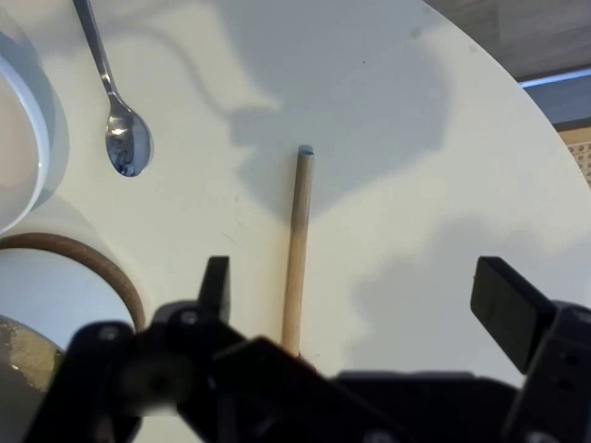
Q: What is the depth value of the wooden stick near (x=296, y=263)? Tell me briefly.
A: It's about 0.429 meters away.
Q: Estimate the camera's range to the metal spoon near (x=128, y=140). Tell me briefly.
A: Depth: 0.369 meters.
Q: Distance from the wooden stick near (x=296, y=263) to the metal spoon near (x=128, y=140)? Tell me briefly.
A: approx 0.186 meters
